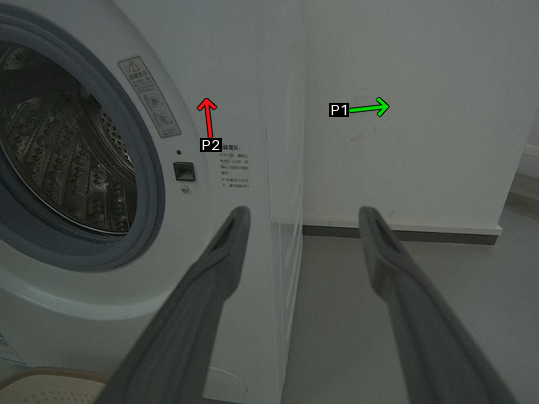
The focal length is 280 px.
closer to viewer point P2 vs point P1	point P2
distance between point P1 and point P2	0.68 m
